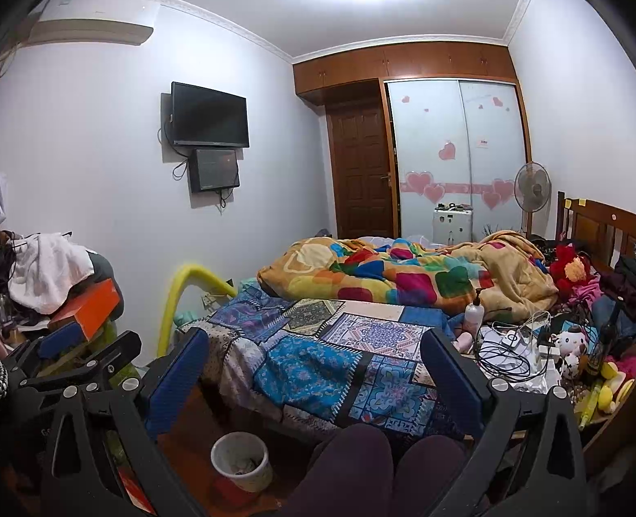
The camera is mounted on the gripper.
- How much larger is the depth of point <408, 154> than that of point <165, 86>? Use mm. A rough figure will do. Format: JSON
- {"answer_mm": 1216}
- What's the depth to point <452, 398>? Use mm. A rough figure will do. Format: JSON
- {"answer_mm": 90}
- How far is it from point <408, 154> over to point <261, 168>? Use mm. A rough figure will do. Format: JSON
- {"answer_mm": 1468}
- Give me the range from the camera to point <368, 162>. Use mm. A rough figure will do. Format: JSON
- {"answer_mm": 3065}
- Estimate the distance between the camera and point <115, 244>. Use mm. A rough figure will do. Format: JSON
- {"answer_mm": 984}
